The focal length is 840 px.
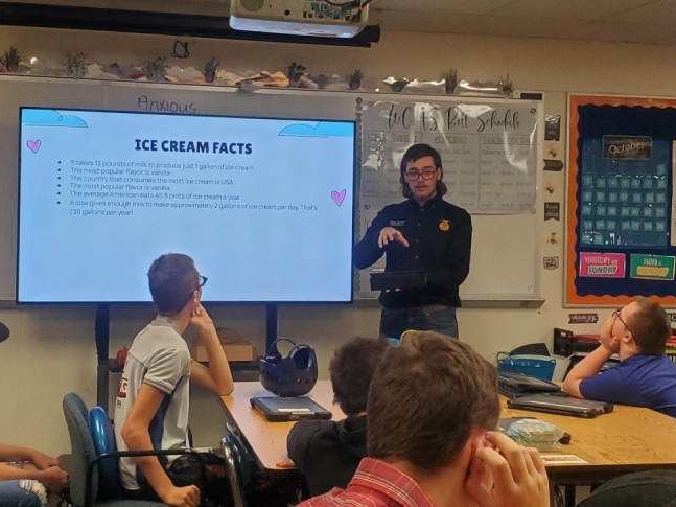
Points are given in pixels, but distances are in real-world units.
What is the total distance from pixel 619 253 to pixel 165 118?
249 centimetres

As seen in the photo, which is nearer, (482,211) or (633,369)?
(633,369)

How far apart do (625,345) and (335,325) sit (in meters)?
1.74

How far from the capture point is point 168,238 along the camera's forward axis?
3850mm

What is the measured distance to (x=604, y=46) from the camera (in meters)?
4.55

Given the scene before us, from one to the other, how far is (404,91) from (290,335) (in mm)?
1345

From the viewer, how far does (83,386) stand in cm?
401

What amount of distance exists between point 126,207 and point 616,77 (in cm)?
267

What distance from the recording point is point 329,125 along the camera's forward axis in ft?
13.1

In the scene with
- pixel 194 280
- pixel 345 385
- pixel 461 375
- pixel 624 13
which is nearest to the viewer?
pixel 461 375

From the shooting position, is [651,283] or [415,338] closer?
[415,338]

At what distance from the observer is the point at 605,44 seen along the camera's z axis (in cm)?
455

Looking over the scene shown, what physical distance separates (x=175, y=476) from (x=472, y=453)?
1.46m

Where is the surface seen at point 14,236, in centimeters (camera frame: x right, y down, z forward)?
(-149, -8, 387)

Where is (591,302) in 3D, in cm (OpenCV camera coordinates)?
(136, 26, 455)

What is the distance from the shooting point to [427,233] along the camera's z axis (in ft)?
12.6

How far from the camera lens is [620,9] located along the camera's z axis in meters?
3.94

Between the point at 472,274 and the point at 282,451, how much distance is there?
7.97ft

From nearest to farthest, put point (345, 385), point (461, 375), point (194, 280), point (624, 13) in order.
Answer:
1. point (461, 375)
2. point (345, 385)
3. point (194, 280)
4. point (624, 13)

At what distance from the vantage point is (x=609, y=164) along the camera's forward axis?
454 cm

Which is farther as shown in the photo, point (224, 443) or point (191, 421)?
point (191, 421)

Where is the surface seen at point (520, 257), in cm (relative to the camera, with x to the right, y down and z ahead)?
(95, 2, 441)

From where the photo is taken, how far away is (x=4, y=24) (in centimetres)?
372
